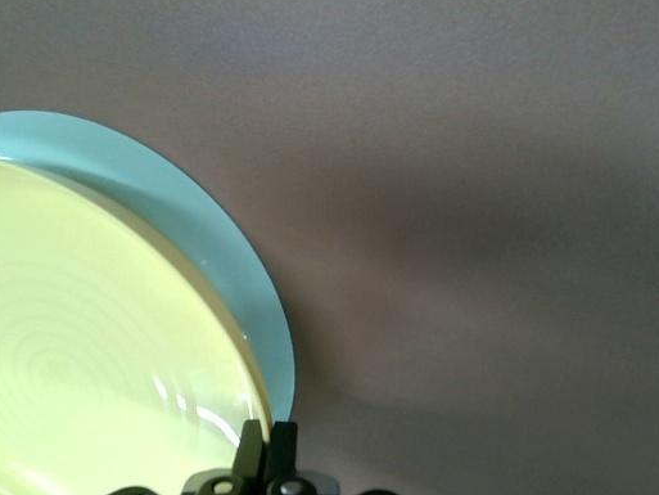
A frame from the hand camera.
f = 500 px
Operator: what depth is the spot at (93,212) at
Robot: 15.6 cm
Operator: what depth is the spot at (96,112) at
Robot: 16.2 cm
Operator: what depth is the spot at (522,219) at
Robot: 14.0 cm
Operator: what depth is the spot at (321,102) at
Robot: 14.0 cm
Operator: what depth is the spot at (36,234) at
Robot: 16.4 cm
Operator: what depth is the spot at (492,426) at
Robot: 16.3 cm
